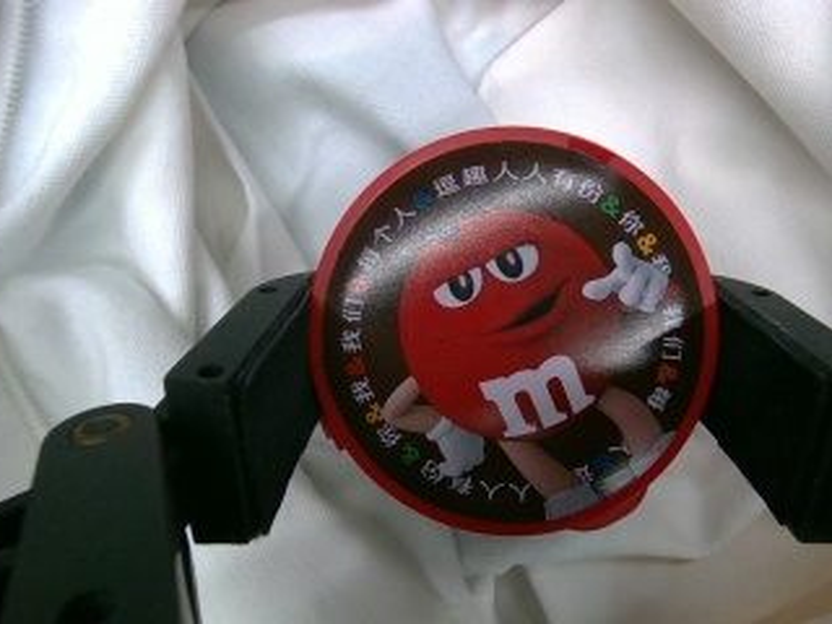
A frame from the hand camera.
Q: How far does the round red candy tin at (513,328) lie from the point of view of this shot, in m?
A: 0.089
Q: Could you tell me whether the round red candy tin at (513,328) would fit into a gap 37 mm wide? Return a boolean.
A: False
